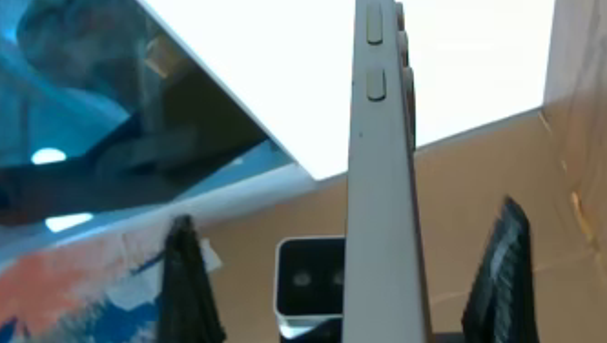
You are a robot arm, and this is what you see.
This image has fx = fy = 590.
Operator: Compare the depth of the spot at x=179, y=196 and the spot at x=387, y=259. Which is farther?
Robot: the spot at x=179, y=196
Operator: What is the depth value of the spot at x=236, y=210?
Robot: 0.91m
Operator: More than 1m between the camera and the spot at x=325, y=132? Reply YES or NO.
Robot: NO
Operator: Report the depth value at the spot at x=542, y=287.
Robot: 0.74m
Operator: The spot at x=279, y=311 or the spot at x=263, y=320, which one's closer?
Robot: the spot at x=279, y=311
